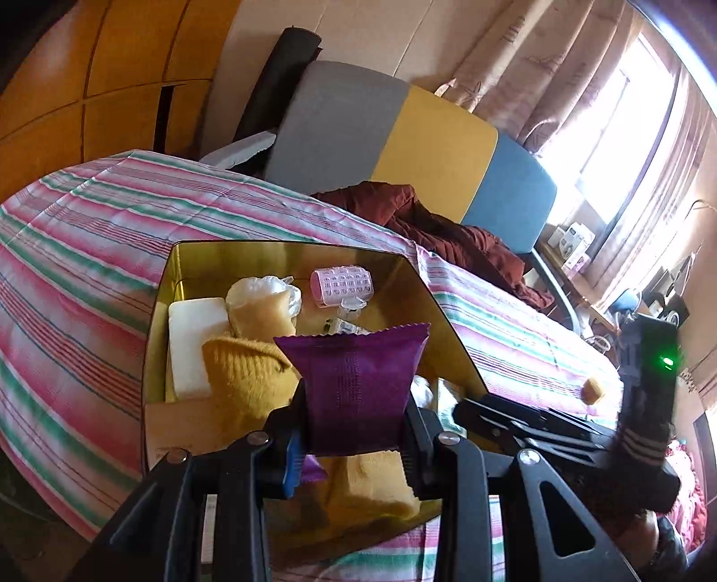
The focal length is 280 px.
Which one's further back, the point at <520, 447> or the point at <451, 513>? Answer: The point at <520, 447>
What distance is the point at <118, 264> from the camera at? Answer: 239 millimetres
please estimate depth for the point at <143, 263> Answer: 256 millimetres
